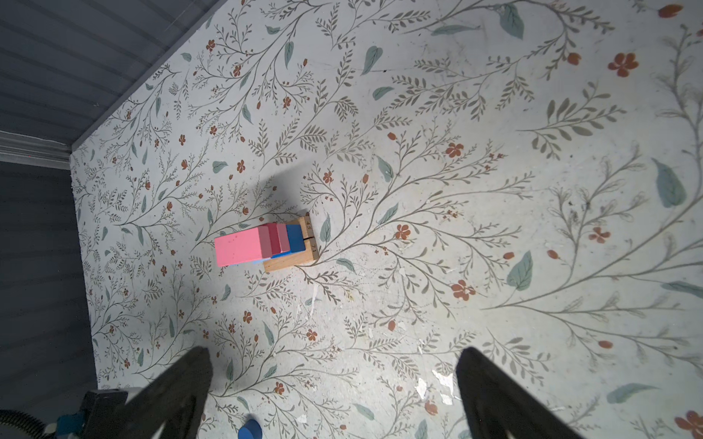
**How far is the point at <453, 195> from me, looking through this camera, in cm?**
25.4 cm

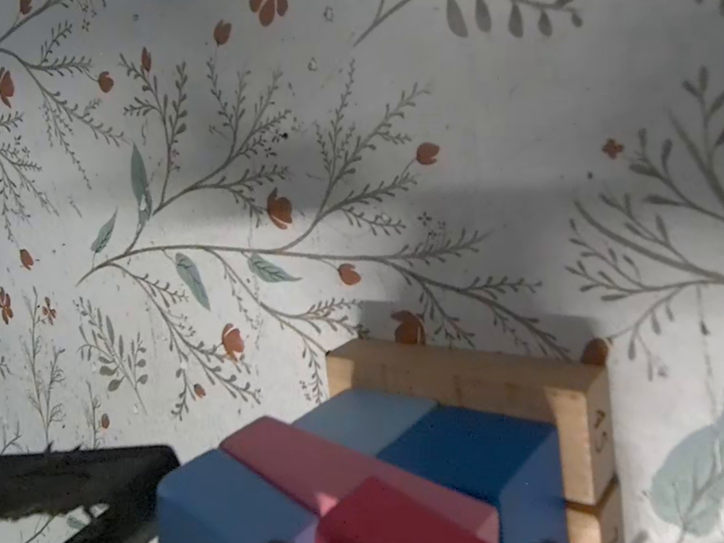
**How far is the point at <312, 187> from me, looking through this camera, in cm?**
19.4 cm

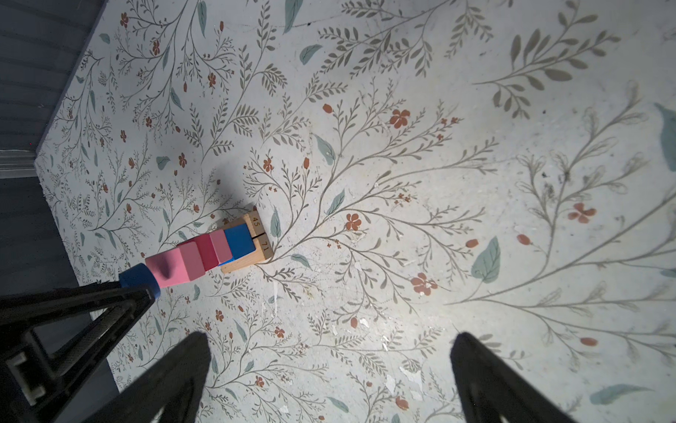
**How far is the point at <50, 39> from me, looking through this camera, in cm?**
37.8 cm

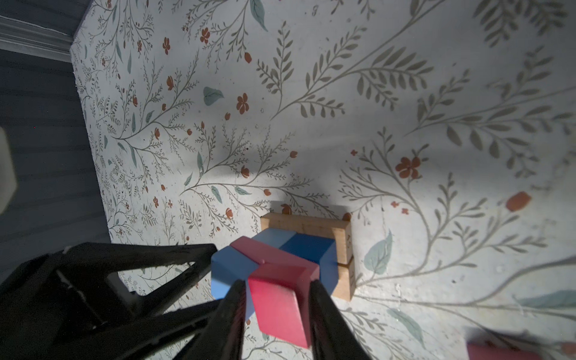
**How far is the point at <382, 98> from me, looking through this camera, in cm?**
12.4 cm

